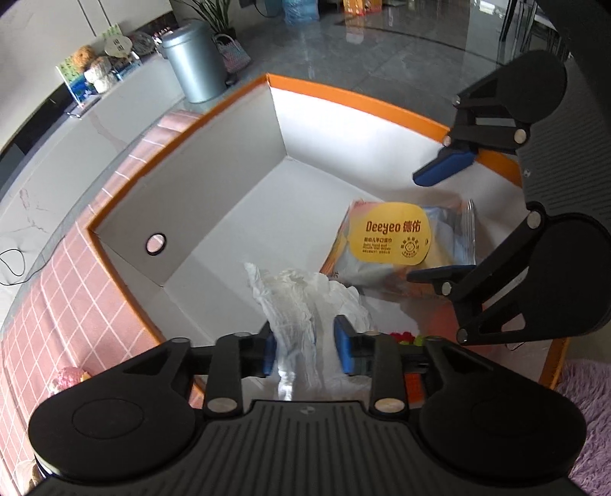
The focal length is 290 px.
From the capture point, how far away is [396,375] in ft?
0.236

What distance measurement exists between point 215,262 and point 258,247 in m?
0.044

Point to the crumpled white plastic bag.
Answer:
(302,301)

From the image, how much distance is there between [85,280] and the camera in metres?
0.273

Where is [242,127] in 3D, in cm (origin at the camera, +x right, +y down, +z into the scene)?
(-5.8, -11.4, 23.0)

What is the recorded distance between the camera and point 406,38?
4.393ft

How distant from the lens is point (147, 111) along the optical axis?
111.9 cm

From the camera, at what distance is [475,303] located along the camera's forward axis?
13.8 cm

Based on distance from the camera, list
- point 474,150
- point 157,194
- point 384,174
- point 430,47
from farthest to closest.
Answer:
point 430,47
point 384,174
point 157,194
point 474,150

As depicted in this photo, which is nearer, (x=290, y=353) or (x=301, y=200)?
(x=290, y=353)

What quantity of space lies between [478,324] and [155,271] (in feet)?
0.831

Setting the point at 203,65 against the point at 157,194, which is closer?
the point at 157,194

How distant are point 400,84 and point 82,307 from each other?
1.333m

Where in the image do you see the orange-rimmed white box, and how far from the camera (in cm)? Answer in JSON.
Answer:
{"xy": [355, 97], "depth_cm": 19.1}

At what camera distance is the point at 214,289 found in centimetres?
24.8

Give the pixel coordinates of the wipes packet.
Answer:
(393,240)

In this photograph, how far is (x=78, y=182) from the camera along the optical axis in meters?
0.968

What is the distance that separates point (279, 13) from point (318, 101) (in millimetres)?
2268

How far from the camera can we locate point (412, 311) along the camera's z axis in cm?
20.9

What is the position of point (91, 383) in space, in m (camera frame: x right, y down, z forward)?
(-0.059, 0.034, 0.054)
